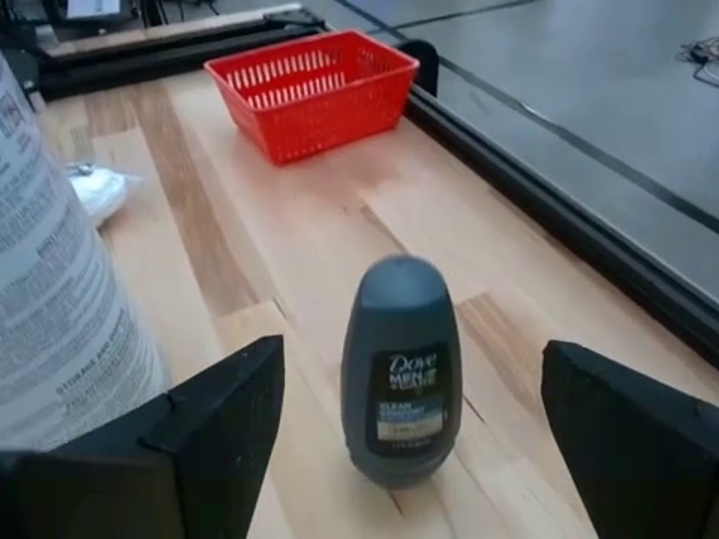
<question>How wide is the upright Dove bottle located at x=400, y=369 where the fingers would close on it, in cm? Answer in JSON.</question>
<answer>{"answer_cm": 4.2}</answer>
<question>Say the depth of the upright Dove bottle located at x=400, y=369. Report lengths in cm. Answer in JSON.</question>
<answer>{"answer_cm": 15.7}</answer>
